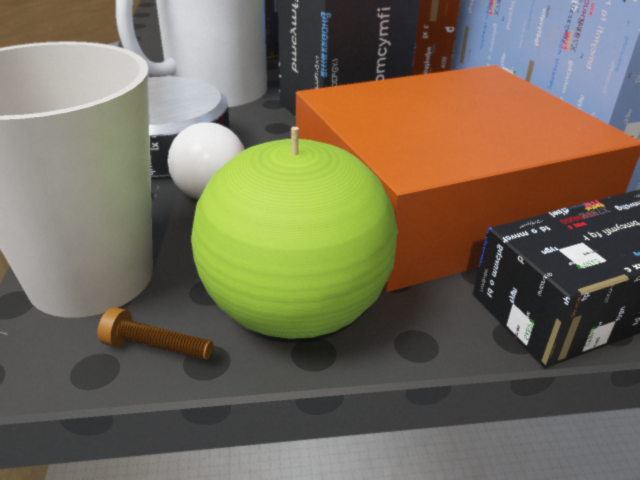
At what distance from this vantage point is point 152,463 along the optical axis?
3.896 ft

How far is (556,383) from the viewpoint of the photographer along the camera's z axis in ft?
0.770

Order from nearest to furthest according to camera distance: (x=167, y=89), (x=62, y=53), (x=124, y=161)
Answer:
(x=124, y=161) → (x=62, y=53) → (x=167, y=89)

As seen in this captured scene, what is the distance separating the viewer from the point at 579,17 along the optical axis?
1.024 feet

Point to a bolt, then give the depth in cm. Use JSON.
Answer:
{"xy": [125, 330], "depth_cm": 23.1}

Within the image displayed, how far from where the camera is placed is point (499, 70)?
0.359 m

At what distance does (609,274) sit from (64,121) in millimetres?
203

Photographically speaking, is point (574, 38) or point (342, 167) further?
point (574, 38)

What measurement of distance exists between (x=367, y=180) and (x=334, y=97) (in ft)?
0.381

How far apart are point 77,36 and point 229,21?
10.533 ft

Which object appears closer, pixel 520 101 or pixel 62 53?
pixel 62 53

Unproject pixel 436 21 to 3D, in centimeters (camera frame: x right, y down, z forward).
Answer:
(8.2, -15.4, 41.0)

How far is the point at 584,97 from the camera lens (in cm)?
31.9

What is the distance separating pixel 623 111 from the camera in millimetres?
305

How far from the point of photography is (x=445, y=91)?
12.92 inches

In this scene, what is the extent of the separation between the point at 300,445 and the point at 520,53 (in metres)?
1.041

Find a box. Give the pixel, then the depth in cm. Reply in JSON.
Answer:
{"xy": [466, 157], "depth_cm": 26.3}

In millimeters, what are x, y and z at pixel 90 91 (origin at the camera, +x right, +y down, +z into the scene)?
(-101, -65, 255)

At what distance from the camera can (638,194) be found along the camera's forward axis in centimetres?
26.9
